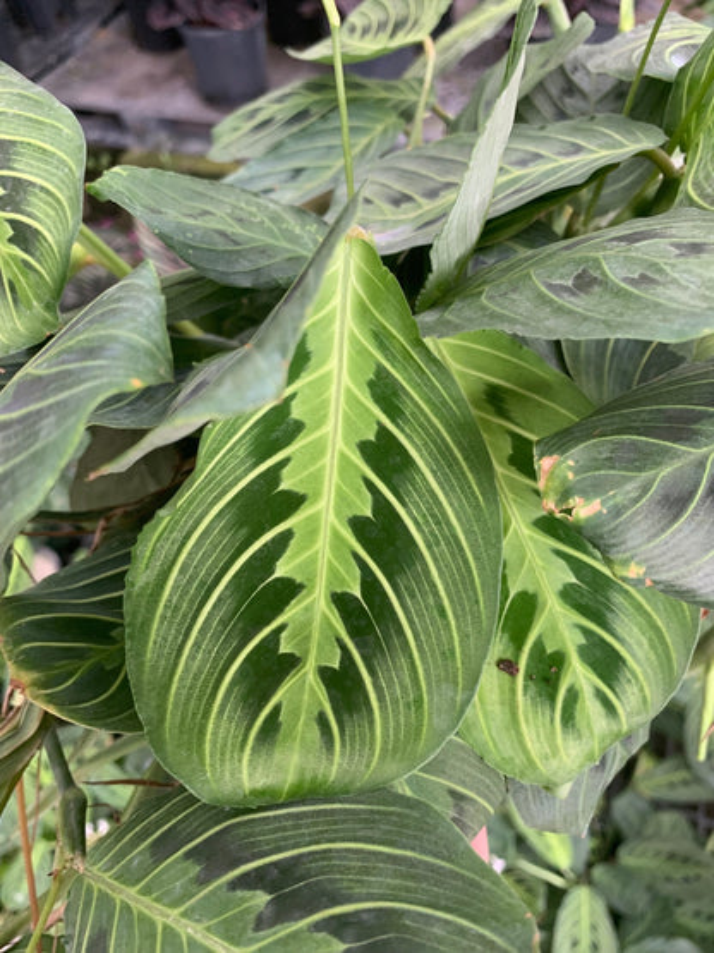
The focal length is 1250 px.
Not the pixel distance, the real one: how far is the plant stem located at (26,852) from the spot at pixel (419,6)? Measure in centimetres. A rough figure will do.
35 centimetres
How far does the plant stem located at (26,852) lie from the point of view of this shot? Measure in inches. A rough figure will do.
15 inches
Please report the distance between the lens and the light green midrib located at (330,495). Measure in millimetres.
318 millimetres
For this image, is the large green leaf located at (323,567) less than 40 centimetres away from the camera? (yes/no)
Yes
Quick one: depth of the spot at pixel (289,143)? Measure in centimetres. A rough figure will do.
53 centimetres
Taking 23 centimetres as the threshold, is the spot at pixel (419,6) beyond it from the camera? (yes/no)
Yes
